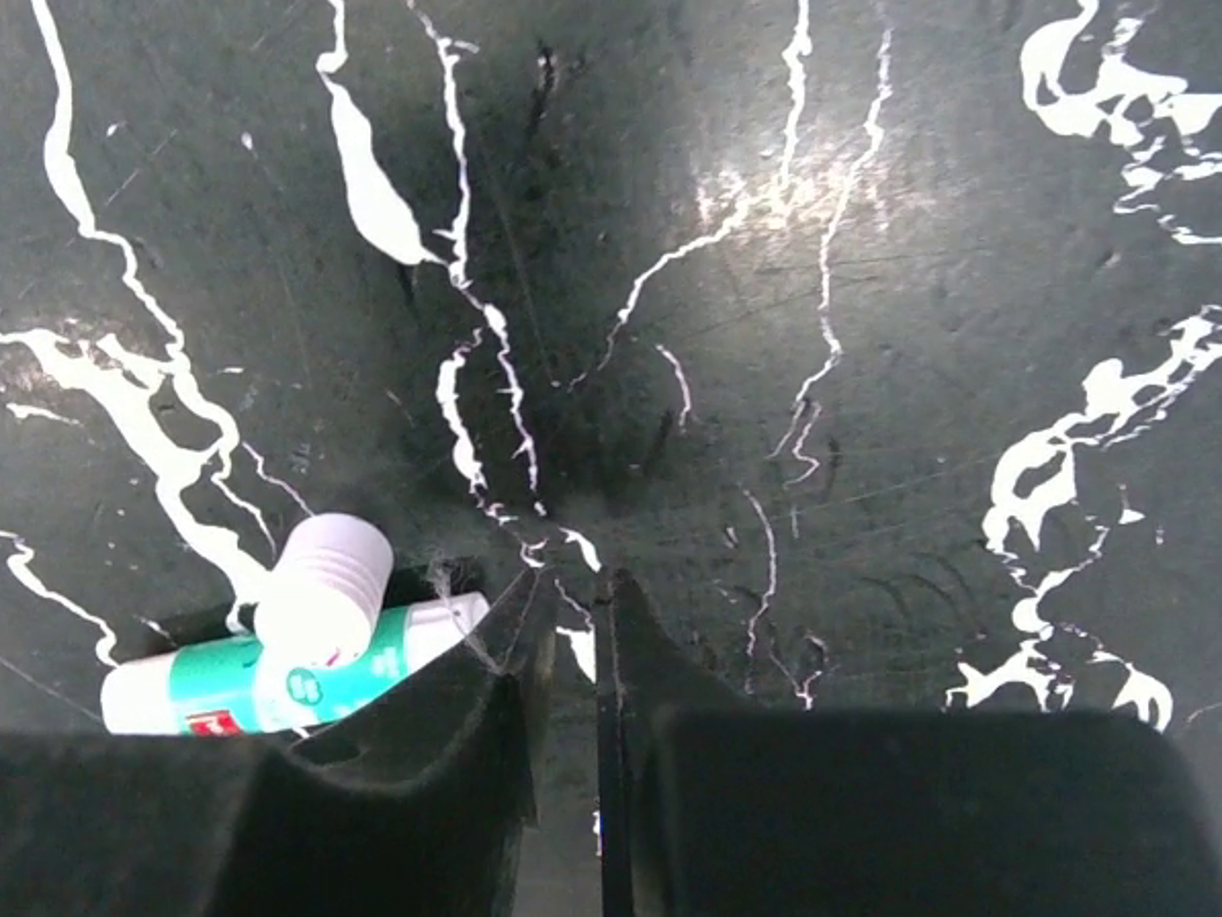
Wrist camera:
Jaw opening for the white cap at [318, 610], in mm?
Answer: 20 millimeters
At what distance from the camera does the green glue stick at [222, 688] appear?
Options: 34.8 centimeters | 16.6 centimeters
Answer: 16.6 centimeters
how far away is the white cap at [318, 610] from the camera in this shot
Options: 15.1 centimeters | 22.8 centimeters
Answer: 15.1 centimeters
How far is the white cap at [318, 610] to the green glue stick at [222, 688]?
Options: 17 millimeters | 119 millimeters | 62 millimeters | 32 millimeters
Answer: 32 millimeters
